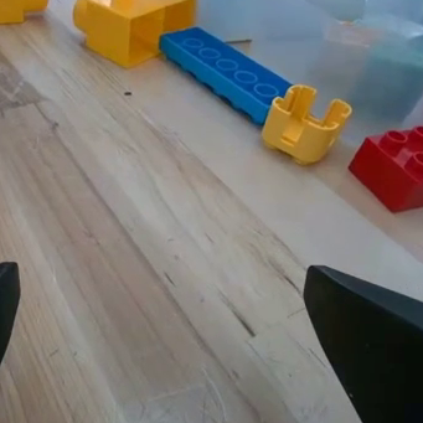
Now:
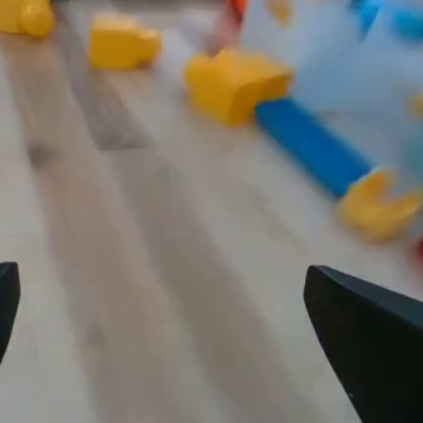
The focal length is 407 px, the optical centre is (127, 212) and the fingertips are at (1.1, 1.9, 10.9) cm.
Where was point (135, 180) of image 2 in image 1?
[19, 142]
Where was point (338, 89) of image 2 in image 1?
[246, 9]
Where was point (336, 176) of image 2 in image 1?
[254, 103]
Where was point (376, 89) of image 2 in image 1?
[287, 4]
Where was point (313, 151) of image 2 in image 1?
[225, 79]
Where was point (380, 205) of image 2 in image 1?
[303, 125]
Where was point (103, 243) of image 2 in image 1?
out of view
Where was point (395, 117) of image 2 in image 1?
[309, 29]
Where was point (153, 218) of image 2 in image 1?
[40, 182]
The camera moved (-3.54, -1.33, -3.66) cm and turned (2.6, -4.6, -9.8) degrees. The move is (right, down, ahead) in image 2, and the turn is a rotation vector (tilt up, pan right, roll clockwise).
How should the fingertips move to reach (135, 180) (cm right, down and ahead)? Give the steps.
In image 1: (19, 142)
Lens distortion: small
With the camera's turn undone = (19, 142) rotated by (-2.6, 4.6, 9.8) degrees = (65, 148)
Parallax in x = 65 - 135 = -70 px
Pixels from centre = 65 - 127 = -62 px
Depth = (focal length × move right - pixels from centre × move ahead) / parallax = (407 × (-3.54) - (-62) × (-3.66)) / (-70) = (-1440.78 - 226.92) / (-70) = -1667.7 / (-70) = 23.8 cm
Right of the camera = (x - centre x) × depth / focal length = (135 - 127) × 23.8 / 407 = 0.5 cm
Down from the camera = (y - centre y) × depth / focal length = (180 - 212) × 23.8 / 407 = -1.9 cm
From the fingertips = (right, down, depth) - fingertips = (0.5, -1.9, 23.8) - (1.1, 1.9, 10.9) = (-0.6, -3.8, 12.9) cm
Between the fingers? no
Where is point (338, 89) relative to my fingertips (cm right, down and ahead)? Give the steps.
In image 1: (246, 9)
Lens distortion: small
With the camera's turn undone = (246, 9) rotated by (-2.6, 4.6, 9.8) degrees = (311, 52)
Parallax in y = 52 - 89 = -37 px
Pixels from centre = 52 - 212 = -160 px
Depth = (focal length × move down - pixels from centre × move ahead) / parallax = (407 × (-1.33) - (-160) × (-3.66)) / (-37) = (-541.31 - 585.6) / (-37) = -1126.91 / (-37) = 30.5 cm
Right of the camera = (x - centre x) × depth / focal length = (338 - 127) × 30.5 / 407 = 15.8 cm
Down from the camera = (y - centre y) × depth / focal length = (89 - 212) × 30.5 / 407 = -9.2 cm
From the fingertips = (right, down, depth) - fingertips = (15.8, -9.2, 30.5) - (1.1, 1.9, 10.9) = (14.7, -11.1, 19.6) cm
Between the fingers? no
